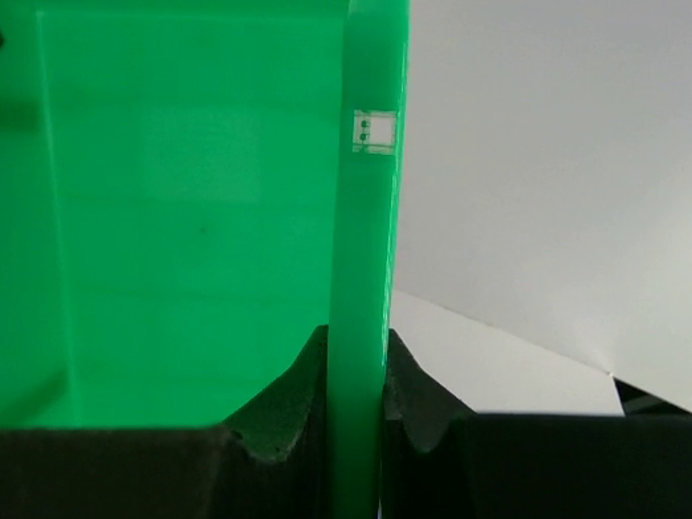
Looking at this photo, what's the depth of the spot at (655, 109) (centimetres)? Its depth is about 47.5 cm.
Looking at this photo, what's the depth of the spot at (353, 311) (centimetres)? Its depth is about 9.2 cm.
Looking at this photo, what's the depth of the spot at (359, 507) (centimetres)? Its depth is about 9.6 cm.
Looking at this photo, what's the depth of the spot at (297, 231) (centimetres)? Its depth is about 20.5 cm.
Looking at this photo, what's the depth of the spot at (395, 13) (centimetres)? Its depth is about 8.6 cm.
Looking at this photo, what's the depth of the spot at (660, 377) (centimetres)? Its depth is about 63.0 cm.
